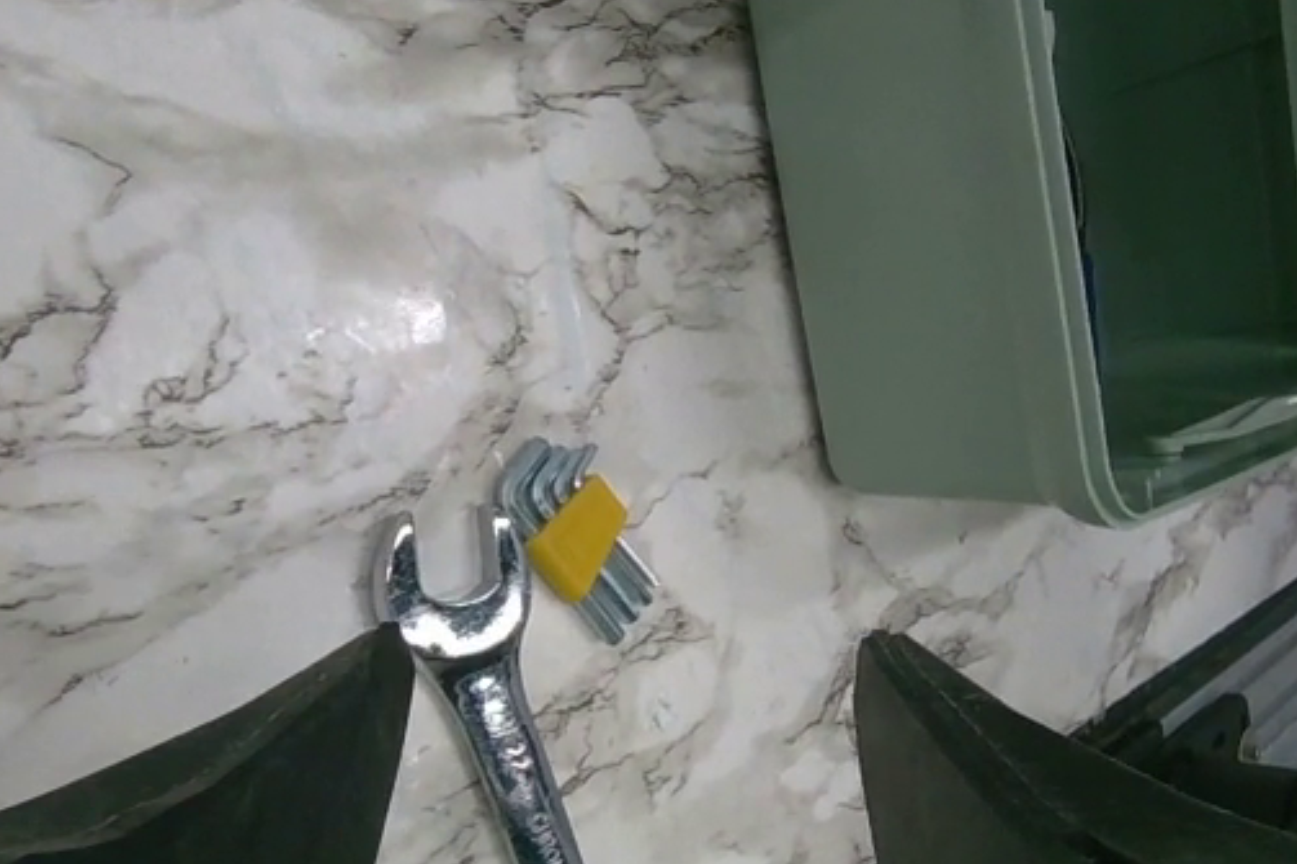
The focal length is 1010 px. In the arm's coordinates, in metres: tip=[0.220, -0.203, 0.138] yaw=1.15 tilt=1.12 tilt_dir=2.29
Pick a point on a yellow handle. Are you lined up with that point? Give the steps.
Yellow handle: pixel (573, 545)
Spot straight below the gripper: (315, 641)
Offset right in the image ≈ 0.069 m
Offset up in the image ≈ 0.027 m
Image right, in the arm's axes = (cos(yaw), sin(yaw)) = (cos(1.15), sin(1.15)) = (0.408, 0.913)
Image up, in the arm's axes = (-sin(yaw), cos(yaw)) = (-0.913, 0.408)
Move = offset right × image right + offset up × image up = 0.069 × (0.408, 0.913) + 0.027 × (-0.913, 0.408) = (0.004, 0.074) m
New position = tip + move = (0.220, -0.203) + (0.004, 0.074) = (0.224, -0.129) m
Distance to move = √(0.004² + 0.074²) = 0.074 m
Lined up (within 0.02 m)? 0.074 ≥ 0.02, so no
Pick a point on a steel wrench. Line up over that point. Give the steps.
Steel wrench: pixel (462, 640)
Spot straight below the gripper: (315, 641)
Offset right in the image ≈ 0.035 m
Offset up in the image ≈ 0.000 m
Image right, in the arm's axes = (cos(yaw), sin(yaw)) = (cos(1.15), sin(1.15)) = (0.408, 0.913)
Image up, in the arm's axes = (-sin(yaw), cos(yaw)) = (-0.913, 0.408)
Move = offset right × image right + offset up × image up = 0.035 × (0.408, 0.913) + 0.000 × (-0.913, 0.408) = (0.014, 0.032) m
New position = tip + move = (0.220, -0.203) + (0.014, 0.032) = (0.234, -0.171) m
Distance to move = √(0.014² + 0.032²) = 0.035 m
Lined up already (within 0.02 m)? 0.035 ≥ 0.02, so no
